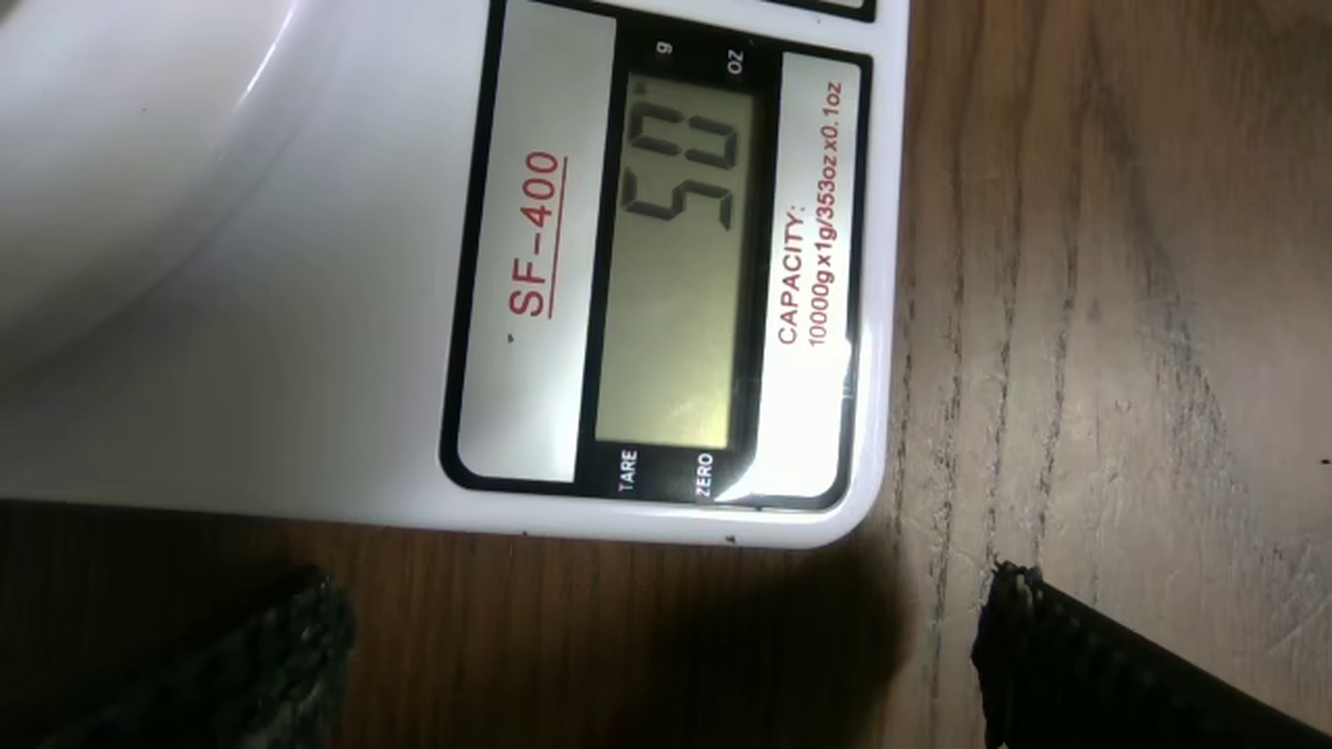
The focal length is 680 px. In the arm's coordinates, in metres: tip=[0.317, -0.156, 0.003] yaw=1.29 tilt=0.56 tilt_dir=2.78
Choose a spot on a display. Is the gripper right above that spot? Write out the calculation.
Display: pixel (687, 144)
Going straight down, the gripper lands at: (661, 593)
Gap right in the image ≈ 0.003 m
Gap up in the image ≈ 0.066 m
Image right, in the arm's axes = (cos(yaw), sin(yaw)) = (cos(1.29), sin(1.29)) = (0.277, 0.961)
Image up, in the arm's axes = (-sin(yaw), cos(yaw)) = (-0.961, 0.277)
Move = gap right × image right + gap up × image up = 0.003 × (0.277, 0.961) + 0.066 × (-0.961, 0.277) = (-0.063, 0.021) m
New position = tip + move = (0.317, -0.156) + (-0.063, 0.021) = (0.254, -0.135) m
Distance to move = √((-0.063)² + 0.021²) = 0.066 m
Lined up (within 0.02 m)? 0.066 ≥ 0.02, so no
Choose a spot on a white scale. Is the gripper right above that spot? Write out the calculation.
White scale: pixel (450, 250)
Going straight down, the gripper lands at: (661, 593)
Gap right in the image ≈ -0.029 m
Gap up in the image ≈ 0.049 m
Image right, in the arm's axes = (cos(yaw), sin(yaw)) = (cos(1.29), sin(1.29)) = (0.277, 0.961)
Image up, in the arm's axes = (-sin(yaw), cos(yaw)) = (-0.961, 0.277)
Move = gap right × image right + gap up × image up = -0.029 × (0.277, 0.961) + 0.049 × (-0.961, 0.277) = (-0.055, -0.014) m
New position = tip + move = (0.317, -0.156) + (-0.055, -0.014) = (0.262, -0.170) m
Distance to move = √((-0.055)² + (-0.014)²) = 0.057 m
Lined up (within 0.02 m)? 0.057 ≥ 0.02, so no
